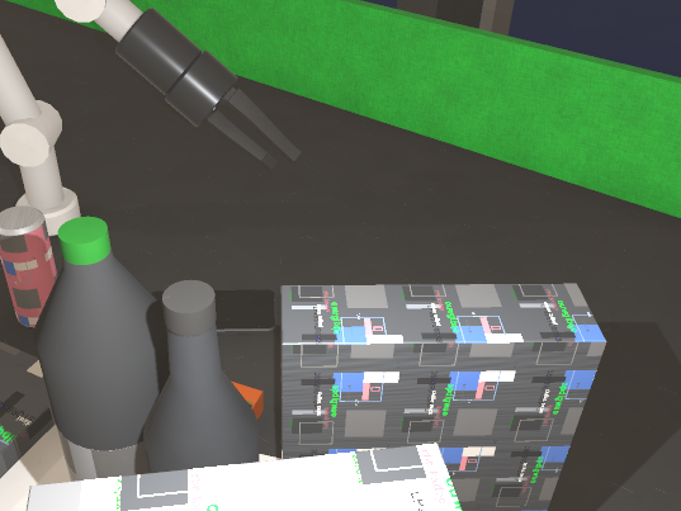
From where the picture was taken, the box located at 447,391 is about 48.3 centimetres away.
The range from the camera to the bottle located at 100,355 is 47.4 centimetres.
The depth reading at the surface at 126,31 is 88.2 centimetres.
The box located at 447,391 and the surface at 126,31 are 61.7 centimetres apart.
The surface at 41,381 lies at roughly 74.0 centimetres from the camera.
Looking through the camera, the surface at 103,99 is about 131.0 centimetres away.
